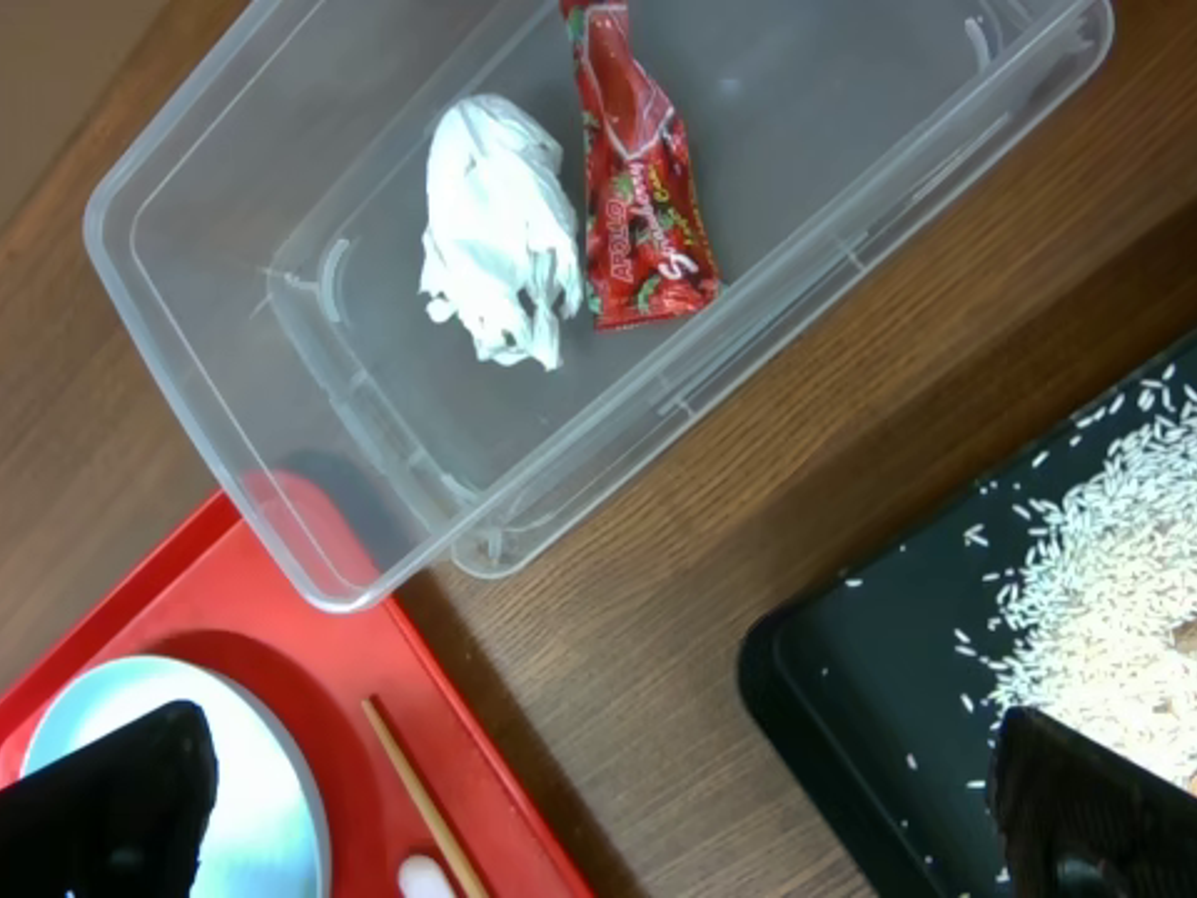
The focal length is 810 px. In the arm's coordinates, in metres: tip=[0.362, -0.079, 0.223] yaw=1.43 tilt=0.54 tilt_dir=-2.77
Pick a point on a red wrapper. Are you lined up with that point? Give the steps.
Red wrapper: pixel (649, 253)
Spot straight below the gripper: (769, 554)
Gap right in the image ≈ -0.040 m
Gap up in the image ≈ 0.113 m
Image right, in the arm's axes = (cos(yaw), sin(yaw)) = (cos(1.43), sin(1.43)) = (0.140, 0.990)
Image up, in the arm's axes = (-sin(yaw), cos(yaw)) = (-0.990, 0.140)
Move = gap right × image right + gap up × image up = -0.040 × (0.140, 0.990) + 0.113 × (-0.990, 0.140) = (-0.117, -0.024) m
Target = tip + move = (0.362, -0.079) + (-0.117, -0.024) = (0.245, -0.103) m
Length of the move = √((-0.117)² + (-0.024)²) = 0.119 m
Lined up (within 0.02 m)? 0.119 ≥ 0.02, so no
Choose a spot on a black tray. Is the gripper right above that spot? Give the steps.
Black tray: pixel (854, 672)
Spot straight below the gripper: (769, 554)
Gap right in the image ≈ 0.032 m
Gap up in the image ≈ -0.044 m
Image right, in the arm's axes = (cos(yaw), sin(yaw)) = (cos(1.43), sin(1.43)) = (0.140, 0.990)
Image up, in the arm's axes = (-sin(yaw), cos(yaw)) = (-0.990, 0.140)
Move = gap right × image right + gap up × image up = 0.032 × (0.140, 0.990) + (-0.044) × (-0.990, 0.140) = (0.048, 0.026) m
Target = tip + move = (0.362, -0.079) + (0.048, 0.026) = (0.410, -0.053) m
Length of the move = √(0.048² + 0.026²) = 0.055 m
Lined up (within 0.02 m)? 0.055 ≥ 0.02, so no
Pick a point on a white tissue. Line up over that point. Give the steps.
White tissue: pixel (499, 228)
Spot straight below the gripper: (769, 554)
Gap right in the image ≈ -0.101 m
Gap up in the image ≈ 0.127 m
Image right, in the arm's axes = (cos(yaw), sin(yaw)) = (cos(1.43), sin(1.43)) = (0.140, 0.990)
Image up, in the arm's axes = (-sin(yaw), cos(yaw)) = (-0.990, 0.140)
Move = gap right × image right + gap up × image up = -0.101 × (0.140, 0.990) + 0.127 × (-0.990, 0.140) = (-0.140, -0.082) m
Target = tip + move = (0.362, -0.079) + (-0.140, -0.082) = (0.222, -0.161) m
Length of the move = √((-0.140)² + (-0.082)²) = 0.162 m
Lined up before moving (within 0.02 m)? 0.162 ≥ 0.02, so no
